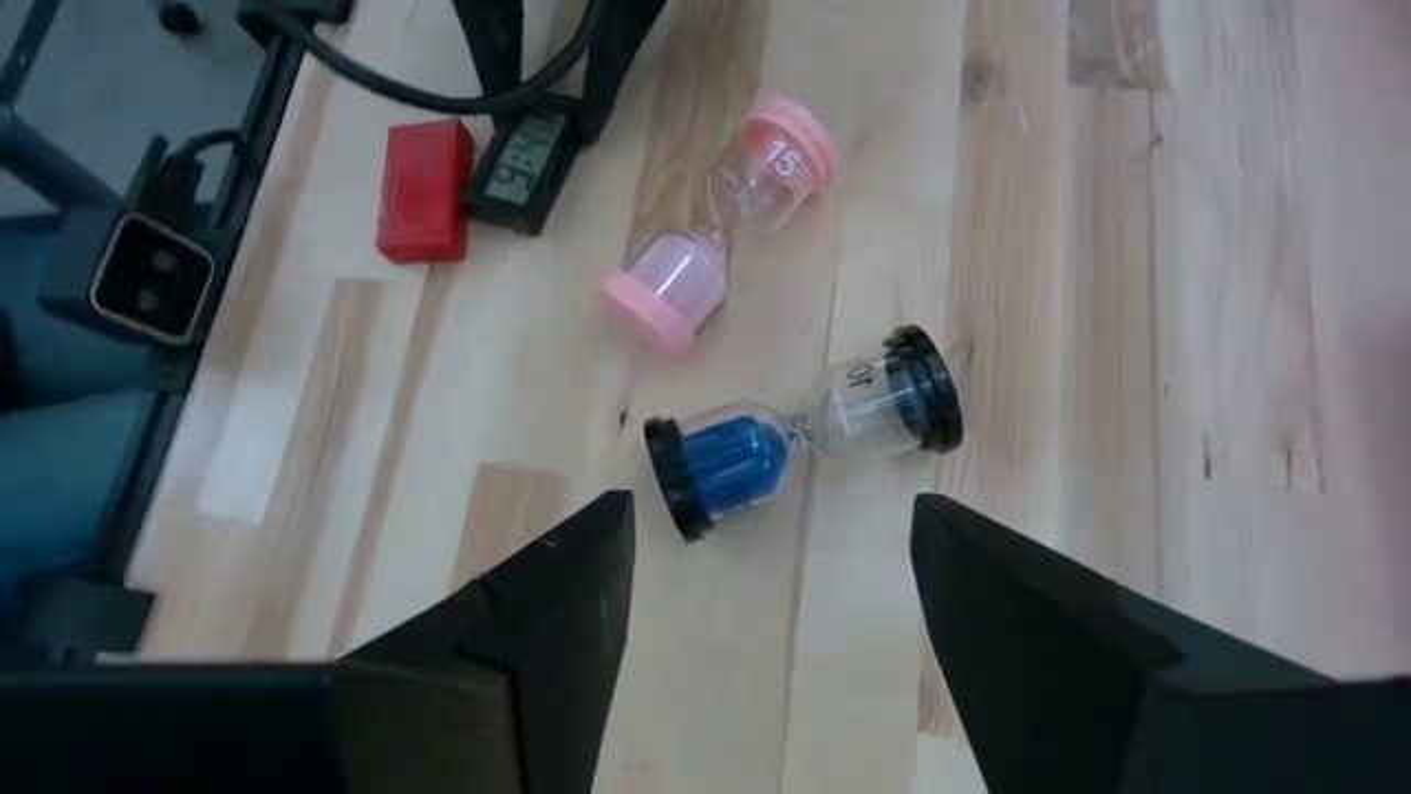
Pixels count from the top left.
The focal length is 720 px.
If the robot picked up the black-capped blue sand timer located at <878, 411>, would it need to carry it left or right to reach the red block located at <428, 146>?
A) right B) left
B) left

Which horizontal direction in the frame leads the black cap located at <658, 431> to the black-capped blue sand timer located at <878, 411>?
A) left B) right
B) right

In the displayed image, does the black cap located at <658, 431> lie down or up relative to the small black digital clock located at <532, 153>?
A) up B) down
B) down

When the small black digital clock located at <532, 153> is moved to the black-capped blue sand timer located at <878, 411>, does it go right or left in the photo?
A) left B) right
B) right

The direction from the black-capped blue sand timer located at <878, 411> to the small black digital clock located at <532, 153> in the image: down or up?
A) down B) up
B) up

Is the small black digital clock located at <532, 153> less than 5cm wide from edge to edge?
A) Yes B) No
A) Yes

